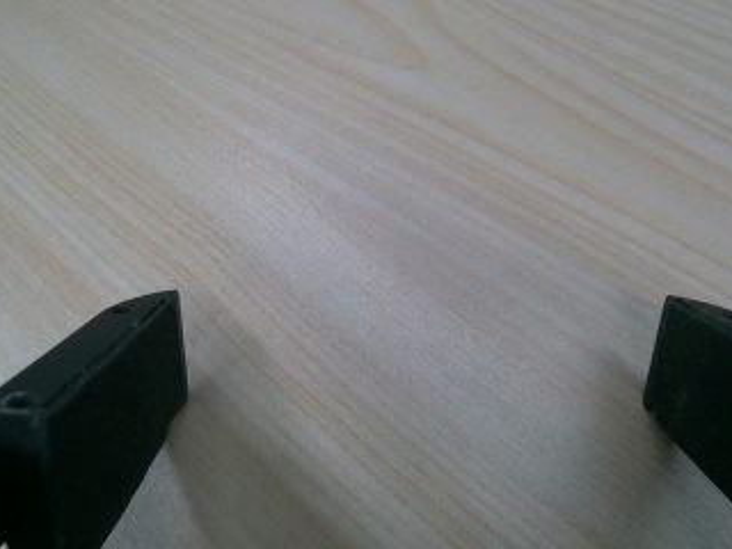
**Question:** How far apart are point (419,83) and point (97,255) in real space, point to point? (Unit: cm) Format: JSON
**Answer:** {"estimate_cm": 9.4}

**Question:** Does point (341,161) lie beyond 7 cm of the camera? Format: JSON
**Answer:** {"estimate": true}

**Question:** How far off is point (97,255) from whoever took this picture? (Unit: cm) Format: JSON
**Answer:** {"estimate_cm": 11.2}

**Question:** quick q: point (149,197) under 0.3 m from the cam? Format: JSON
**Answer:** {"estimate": true}

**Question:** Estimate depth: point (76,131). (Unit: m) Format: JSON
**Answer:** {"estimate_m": 0.130}

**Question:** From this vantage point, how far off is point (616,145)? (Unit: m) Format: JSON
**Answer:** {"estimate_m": 0.128}

